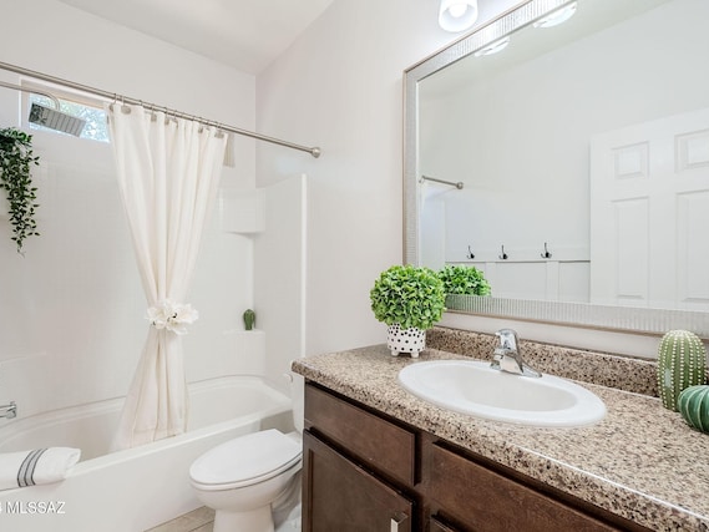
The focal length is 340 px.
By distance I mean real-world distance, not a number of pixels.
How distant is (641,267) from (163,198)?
1866mm

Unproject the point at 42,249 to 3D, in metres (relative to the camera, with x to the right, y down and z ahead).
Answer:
(-1.78, -0.09, 1.96)

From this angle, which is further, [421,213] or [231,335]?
[231,335]

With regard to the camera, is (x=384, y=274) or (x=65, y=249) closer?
(x=384, y=274)

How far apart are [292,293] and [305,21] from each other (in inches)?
67.0

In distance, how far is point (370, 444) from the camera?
2.89 feet

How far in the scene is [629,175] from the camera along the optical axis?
909mm

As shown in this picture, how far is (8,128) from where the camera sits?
69.5 inches

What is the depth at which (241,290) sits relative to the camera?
8.87 feet

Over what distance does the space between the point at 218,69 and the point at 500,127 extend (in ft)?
7.61

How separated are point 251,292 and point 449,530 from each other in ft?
7.60

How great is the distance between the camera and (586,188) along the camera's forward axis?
1.00 m

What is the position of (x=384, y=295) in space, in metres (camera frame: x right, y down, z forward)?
(0.11, 0.11, 1.22)

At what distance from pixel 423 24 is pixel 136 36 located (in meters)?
1.97

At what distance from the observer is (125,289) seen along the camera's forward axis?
222 centimetres

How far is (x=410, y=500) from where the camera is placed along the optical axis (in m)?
0.78

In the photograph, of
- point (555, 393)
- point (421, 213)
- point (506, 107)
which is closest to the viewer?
point (555, 393)

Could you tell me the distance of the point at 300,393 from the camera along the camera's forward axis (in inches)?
64.8

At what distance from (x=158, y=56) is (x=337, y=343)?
2.28 m

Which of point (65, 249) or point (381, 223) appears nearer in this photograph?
point (381, 223)

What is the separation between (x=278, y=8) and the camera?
6.59 ft

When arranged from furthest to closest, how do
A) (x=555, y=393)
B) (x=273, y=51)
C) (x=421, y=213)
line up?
(x=273, y=51)
(x=421, y=213)
(x=555, y=393)

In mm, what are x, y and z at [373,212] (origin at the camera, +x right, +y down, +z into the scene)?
(93, -264, 1691)
